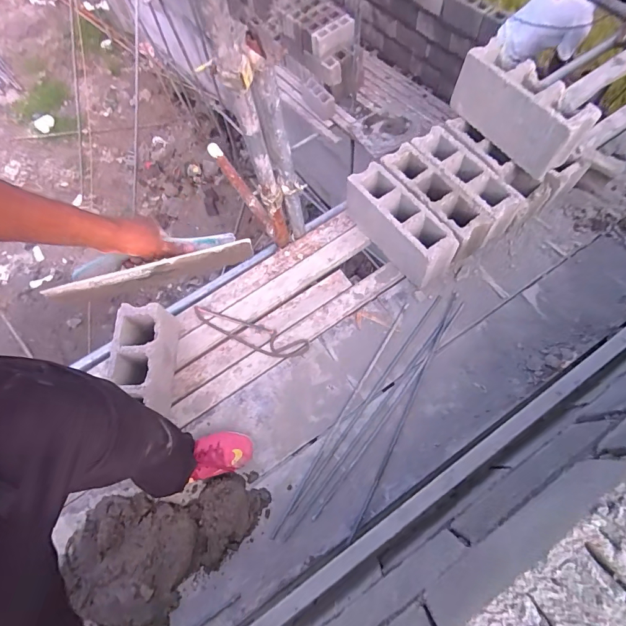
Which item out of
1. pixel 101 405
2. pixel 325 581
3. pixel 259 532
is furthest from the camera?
pixel 259 532

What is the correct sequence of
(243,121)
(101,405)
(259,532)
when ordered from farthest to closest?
(259,532) > (243,121) > (101,405)

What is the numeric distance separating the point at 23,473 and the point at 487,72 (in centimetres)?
150.2

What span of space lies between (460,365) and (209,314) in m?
0.861

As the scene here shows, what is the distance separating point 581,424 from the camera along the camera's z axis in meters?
0.924

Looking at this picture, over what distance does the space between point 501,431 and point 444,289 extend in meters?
0.483

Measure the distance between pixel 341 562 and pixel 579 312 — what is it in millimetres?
1085

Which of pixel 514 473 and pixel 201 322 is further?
pixel 201 322

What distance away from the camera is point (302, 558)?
102.8 centimetres

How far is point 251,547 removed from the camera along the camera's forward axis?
106.5cm

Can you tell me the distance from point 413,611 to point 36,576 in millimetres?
604

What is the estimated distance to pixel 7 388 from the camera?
1.614 ft

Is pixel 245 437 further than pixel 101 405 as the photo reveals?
Yes

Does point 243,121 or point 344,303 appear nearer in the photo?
point 243,121

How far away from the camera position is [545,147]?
46.35 inches

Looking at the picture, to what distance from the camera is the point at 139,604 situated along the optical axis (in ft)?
3.353

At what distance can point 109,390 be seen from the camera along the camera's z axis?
665mm

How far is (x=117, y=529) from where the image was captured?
1102 millimetres

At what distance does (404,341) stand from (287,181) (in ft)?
2.081

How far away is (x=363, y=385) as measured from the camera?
120.2 cm

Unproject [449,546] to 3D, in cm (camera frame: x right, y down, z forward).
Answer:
(29.2, 50.0, 80.6)

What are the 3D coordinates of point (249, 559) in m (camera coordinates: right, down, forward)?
(-0.178, 0.691, 1.055)

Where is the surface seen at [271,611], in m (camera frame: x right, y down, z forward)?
(-0.106, 0.759, 0.960)
